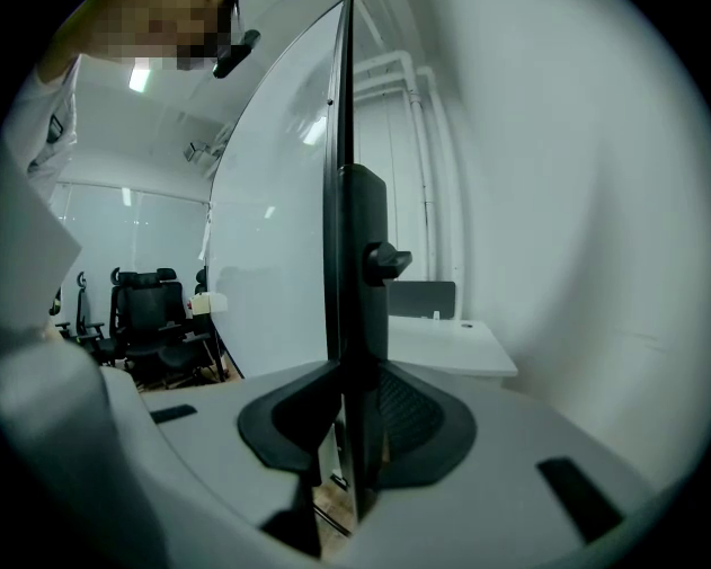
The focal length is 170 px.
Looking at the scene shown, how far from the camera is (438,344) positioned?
0.734 metres

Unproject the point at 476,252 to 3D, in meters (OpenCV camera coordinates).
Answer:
(0.865, -0.222, 1.072)

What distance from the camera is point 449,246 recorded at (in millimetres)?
1176

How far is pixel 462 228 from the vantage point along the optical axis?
1.094 meters

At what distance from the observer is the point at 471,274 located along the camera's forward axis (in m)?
1.095

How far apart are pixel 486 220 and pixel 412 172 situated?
2.297 ft

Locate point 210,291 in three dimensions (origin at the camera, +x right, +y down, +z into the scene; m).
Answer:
(-0.774, 0.041, 0.757)

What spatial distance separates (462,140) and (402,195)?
728 mm

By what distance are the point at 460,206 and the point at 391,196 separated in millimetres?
568

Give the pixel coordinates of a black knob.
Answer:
(388, 263)

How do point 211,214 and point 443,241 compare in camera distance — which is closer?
point 211,214

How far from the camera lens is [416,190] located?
1.237m

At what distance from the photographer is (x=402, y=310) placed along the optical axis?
1.206m

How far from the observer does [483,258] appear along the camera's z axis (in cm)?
104.2

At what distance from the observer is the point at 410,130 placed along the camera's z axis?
1.198 m

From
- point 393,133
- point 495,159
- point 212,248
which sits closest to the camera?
point 212,248

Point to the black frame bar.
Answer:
[360, 255]

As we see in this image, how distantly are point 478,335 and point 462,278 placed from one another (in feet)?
1.411

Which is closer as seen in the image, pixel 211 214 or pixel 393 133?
pixel 211 214

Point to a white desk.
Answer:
(445, 340)
